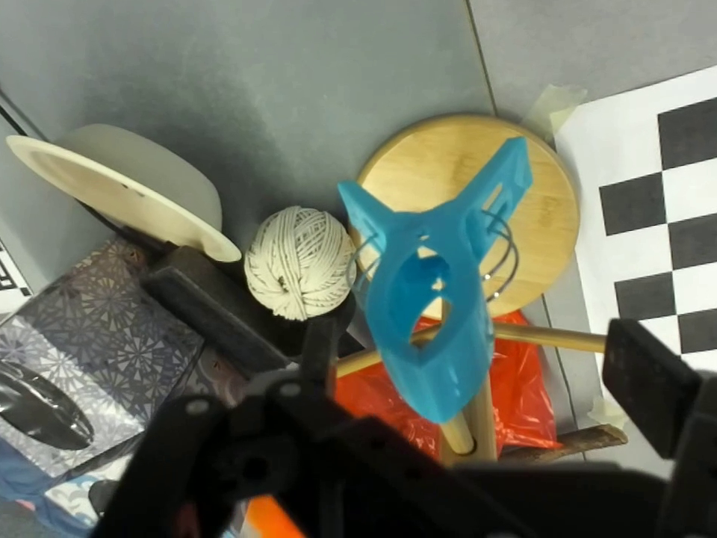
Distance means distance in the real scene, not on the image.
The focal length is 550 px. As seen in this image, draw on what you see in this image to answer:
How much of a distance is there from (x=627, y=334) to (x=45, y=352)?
0.33m

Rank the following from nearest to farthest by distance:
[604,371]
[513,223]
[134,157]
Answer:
[604,371], [134,157], [513,223]

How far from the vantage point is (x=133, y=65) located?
0.38 meters

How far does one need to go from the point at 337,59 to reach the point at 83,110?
0.19 meters

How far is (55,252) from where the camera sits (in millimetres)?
472

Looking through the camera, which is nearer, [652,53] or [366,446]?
[366,446]

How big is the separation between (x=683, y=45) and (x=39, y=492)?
0.68 m

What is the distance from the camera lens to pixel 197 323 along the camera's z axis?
0.43 meters

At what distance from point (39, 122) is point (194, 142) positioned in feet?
0.39

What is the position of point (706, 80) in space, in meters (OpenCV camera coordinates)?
(0.212, -0.115, 0.332)

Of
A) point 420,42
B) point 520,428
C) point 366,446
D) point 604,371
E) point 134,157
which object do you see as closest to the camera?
point 366,446

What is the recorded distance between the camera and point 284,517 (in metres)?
0.53

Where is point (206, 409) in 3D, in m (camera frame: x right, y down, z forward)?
(-0.030, 0.028, 0.109)

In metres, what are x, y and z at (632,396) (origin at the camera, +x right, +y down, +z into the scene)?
(0.071, 0.033, 0.141)

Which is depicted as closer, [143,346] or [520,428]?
[143,346]

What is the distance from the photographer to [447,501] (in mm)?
78

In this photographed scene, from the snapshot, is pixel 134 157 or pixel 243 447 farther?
pixel 134 157

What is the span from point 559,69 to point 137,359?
341 mm

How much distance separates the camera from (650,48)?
32.8 centimetres

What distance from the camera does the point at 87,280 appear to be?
0.38m

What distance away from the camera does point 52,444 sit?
1.273 feet

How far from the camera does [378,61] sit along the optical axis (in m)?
0.35

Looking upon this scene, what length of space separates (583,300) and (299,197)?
9.19 inches
